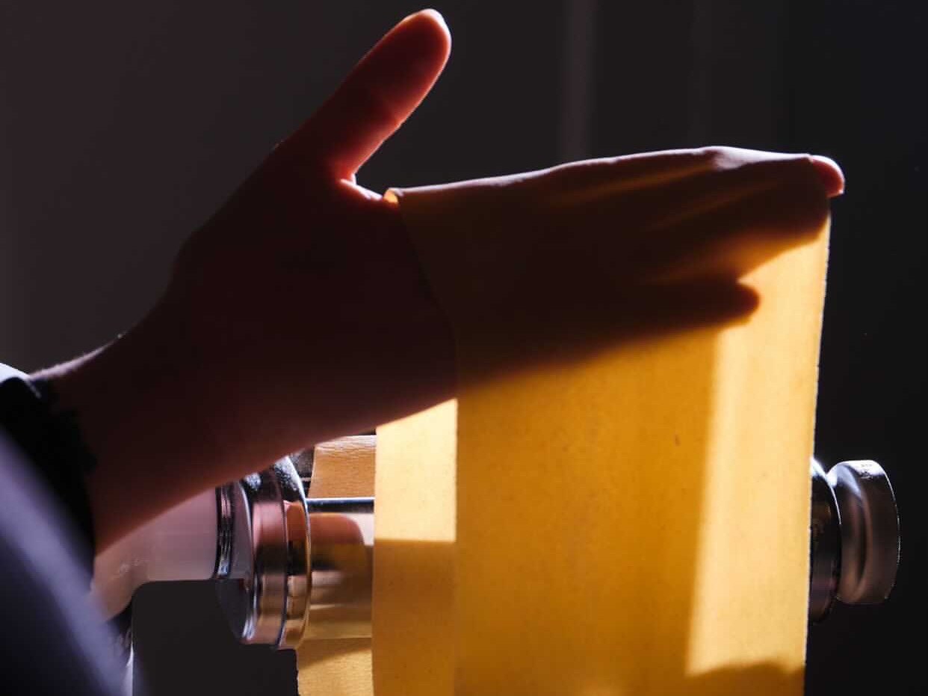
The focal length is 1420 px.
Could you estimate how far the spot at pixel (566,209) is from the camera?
It's roughly 37.2 cm from the lens.

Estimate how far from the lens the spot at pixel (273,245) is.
Around 38.4 cm.

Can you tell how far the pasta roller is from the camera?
About 42.4 cm from the camera.

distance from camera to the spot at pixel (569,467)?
I'd say 36.6 cm.

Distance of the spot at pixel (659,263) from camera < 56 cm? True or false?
True

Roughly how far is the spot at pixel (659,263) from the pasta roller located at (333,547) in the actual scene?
About 13.3 cm.

